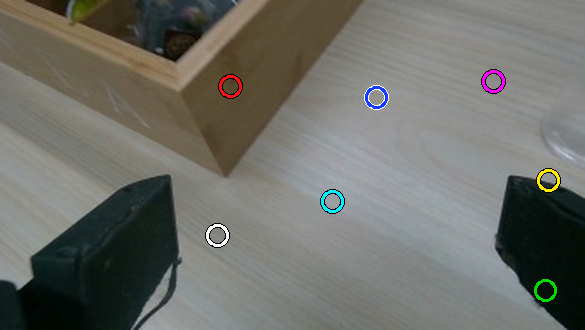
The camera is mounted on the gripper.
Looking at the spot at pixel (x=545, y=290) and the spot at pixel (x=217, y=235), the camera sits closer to the spot at pixel (x=545, y=290).
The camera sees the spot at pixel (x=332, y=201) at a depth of 8 inches.
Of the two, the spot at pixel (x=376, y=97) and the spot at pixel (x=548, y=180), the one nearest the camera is the spot at pixel (x=548, y=180).
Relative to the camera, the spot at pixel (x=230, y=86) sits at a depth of 7 inches.
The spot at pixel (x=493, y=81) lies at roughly 9 inches from the camera.
